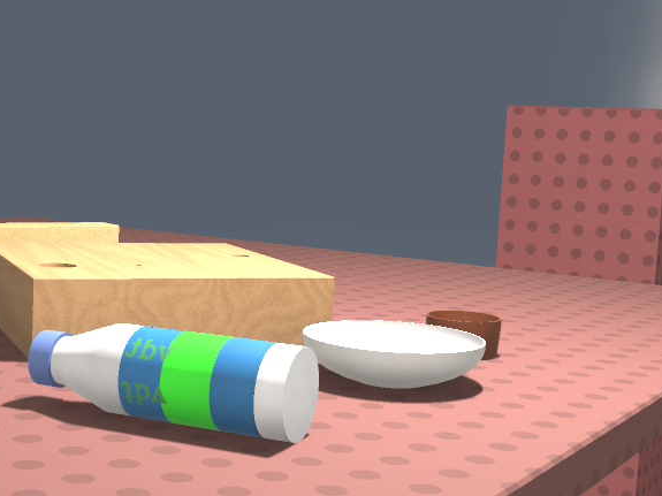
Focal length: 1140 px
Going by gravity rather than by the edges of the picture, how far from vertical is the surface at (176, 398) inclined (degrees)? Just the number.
13
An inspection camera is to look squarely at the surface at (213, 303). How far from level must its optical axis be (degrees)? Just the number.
0
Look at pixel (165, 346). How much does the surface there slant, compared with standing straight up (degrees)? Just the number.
50
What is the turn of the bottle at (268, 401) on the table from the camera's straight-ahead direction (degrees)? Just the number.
70
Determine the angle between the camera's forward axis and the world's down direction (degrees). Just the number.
84
